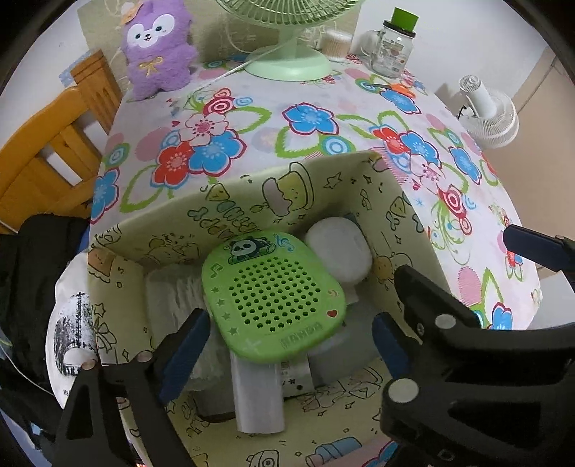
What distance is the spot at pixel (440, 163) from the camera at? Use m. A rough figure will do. 0.26 m
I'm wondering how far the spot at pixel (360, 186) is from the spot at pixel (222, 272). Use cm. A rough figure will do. 11 cm
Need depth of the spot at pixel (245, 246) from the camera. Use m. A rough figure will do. 0.14 m
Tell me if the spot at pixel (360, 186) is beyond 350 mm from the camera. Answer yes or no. no
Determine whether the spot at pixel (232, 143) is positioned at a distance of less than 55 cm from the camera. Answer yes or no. yes
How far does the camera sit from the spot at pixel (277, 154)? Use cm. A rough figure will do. 24 cm
